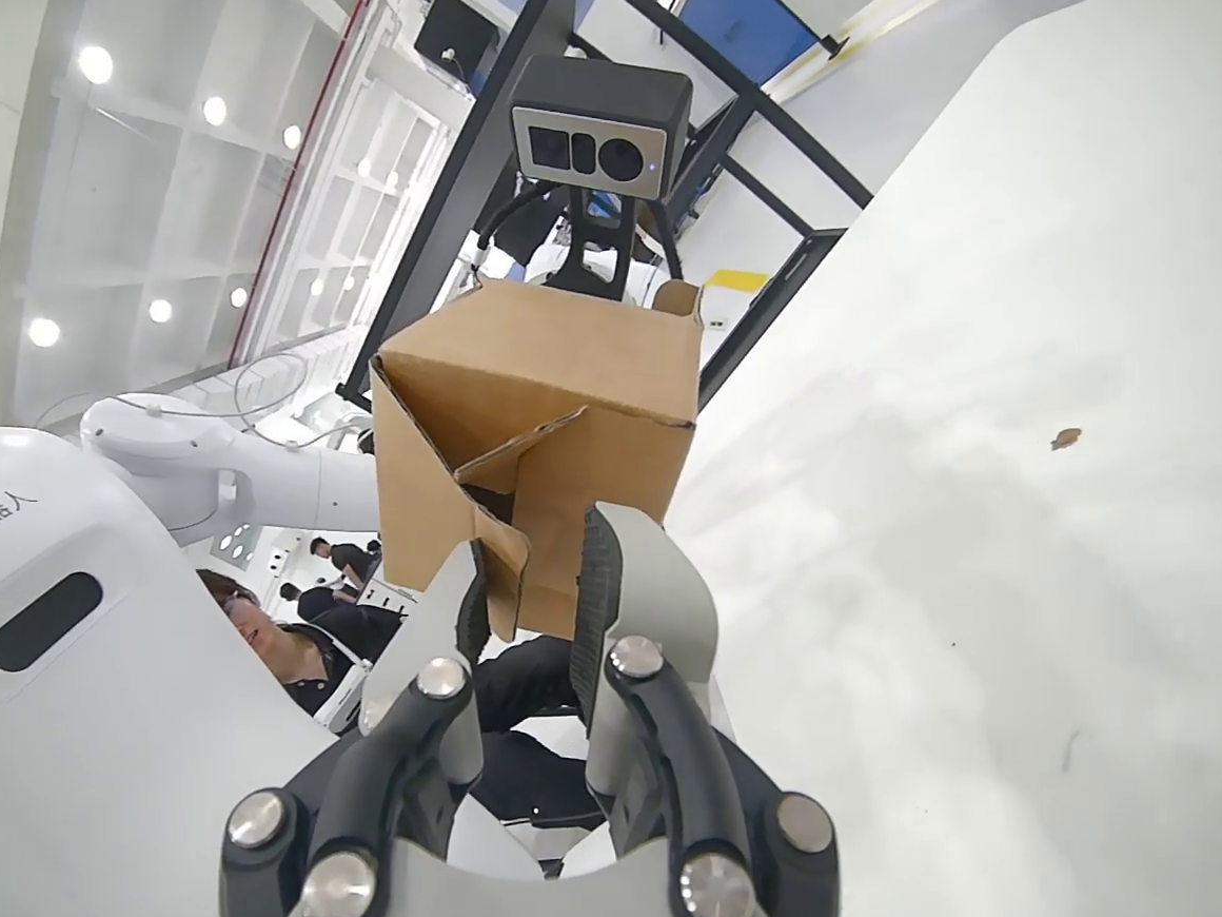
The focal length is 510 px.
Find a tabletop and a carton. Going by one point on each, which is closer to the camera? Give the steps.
Tabletop: at (945, 545), depth ≈ 27.6 cm
Carton: at (546, 387), depth ≈ 14.0 cm
Compare the depths: 14.0 < 27.6
Closer: carton
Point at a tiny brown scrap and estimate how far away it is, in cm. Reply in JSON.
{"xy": [1065, 440], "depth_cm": 24.2}
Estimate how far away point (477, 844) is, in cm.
42.5
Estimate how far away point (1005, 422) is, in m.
0.276
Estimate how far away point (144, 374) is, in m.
3.947
